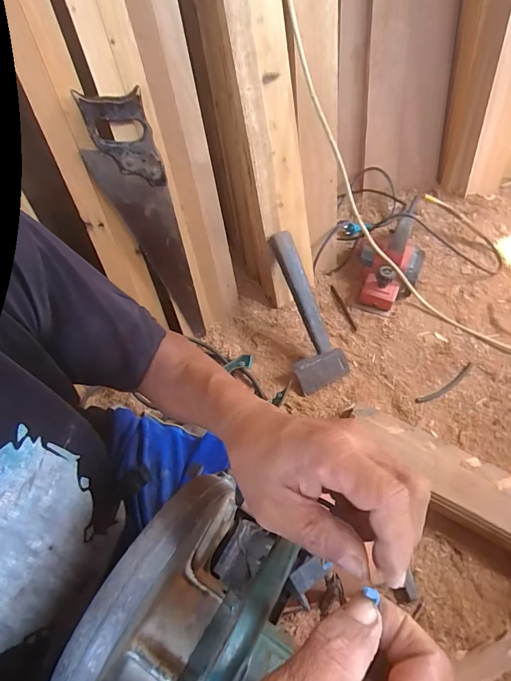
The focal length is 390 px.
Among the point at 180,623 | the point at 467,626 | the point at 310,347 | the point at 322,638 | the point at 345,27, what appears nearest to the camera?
the point at 322,638

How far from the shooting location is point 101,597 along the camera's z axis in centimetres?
25.7

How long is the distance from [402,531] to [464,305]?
0.898m

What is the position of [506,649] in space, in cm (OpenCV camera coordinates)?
(38.8, 47.8, 60.8)

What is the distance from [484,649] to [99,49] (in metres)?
1.036

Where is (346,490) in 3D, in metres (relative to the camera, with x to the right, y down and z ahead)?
(0.049, 0.081, 0.211)

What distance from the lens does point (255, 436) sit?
0.261 metres

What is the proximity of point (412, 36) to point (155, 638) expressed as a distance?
138.4 cm

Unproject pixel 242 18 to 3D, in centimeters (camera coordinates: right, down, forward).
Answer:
(-2.1, -51.6, 63.1)

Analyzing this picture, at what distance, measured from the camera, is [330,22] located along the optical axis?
69.5cm

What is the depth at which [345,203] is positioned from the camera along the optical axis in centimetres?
115.1

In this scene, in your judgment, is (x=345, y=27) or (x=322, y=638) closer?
(x=322, y=638)

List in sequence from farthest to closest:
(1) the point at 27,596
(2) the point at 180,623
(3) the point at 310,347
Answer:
1. (3) the point at 310,347
2. (1) the point at 27,596
3. (2) the point at 180,623

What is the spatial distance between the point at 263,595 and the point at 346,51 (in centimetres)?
126.0

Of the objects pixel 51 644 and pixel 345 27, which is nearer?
pixel 51 644

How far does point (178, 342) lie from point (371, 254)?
2.171ft

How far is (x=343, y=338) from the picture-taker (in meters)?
0.918

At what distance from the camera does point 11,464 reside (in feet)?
0.933

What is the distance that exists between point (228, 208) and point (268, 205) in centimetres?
14.1

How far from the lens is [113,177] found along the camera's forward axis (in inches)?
24.42

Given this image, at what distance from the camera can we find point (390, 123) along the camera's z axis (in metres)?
1.178

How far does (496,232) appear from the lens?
1.098 m

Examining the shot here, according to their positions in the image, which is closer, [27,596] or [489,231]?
[27,596]
